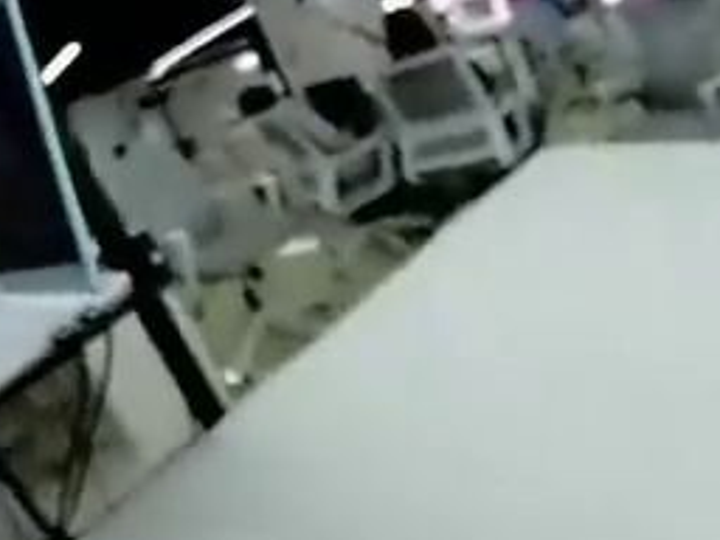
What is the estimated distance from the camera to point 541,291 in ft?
1.672

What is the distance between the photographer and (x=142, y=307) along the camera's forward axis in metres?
0.569

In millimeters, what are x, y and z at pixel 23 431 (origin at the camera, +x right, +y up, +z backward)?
(-1143, -527, -1757)

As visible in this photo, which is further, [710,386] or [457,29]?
[457,29]

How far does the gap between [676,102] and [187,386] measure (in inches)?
108.74

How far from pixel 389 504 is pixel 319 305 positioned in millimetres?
2331

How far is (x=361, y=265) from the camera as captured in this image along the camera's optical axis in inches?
113.75

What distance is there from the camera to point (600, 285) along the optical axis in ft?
1.595

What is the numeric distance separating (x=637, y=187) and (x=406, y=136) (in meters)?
1.999

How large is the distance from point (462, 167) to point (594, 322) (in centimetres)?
217.8

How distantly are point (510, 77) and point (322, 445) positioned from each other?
316.3 centimetres

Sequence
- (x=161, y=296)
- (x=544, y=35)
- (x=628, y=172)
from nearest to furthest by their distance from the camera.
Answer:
1. (x=161, y=296)
2. (x=628, y=172)
3. (x=544, y=35)

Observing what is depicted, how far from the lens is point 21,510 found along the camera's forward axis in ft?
4.466

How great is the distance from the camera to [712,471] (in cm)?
26.6

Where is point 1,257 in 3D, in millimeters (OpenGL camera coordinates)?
(-383, 30, -570)

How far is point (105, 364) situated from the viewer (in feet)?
5.297

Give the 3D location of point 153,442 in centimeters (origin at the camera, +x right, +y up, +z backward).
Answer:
(-62.7, -52.3, -169.1)

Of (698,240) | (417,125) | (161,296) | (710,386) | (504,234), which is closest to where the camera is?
(710,386)

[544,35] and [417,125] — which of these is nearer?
[417,125]

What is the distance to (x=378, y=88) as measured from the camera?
272.6 centimetres

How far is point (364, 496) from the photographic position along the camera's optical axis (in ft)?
1.110

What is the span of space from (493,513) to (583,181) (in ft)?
1.830
